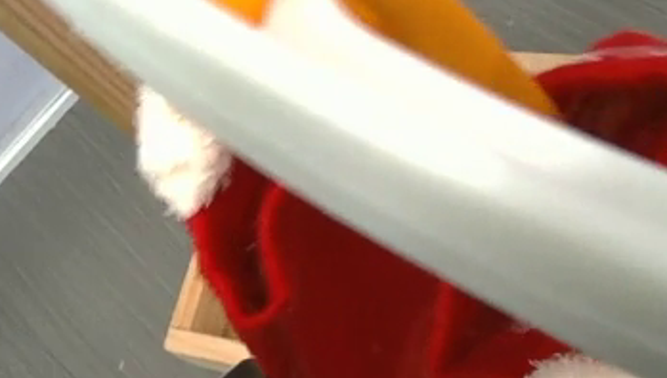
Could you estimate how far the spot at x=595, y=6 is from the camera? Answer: 24 inches
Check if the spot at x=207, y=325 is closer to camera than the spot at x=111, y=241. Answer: yes
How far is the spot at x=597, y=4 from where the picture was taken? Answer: 24 inches
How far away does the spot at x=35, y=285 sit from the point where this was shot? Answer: 26 inches
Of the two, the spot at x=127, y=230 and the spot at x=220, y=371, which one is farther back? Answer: the spot at x=127, y=230
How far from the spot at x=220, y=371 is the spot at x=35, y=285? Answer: 8 inches
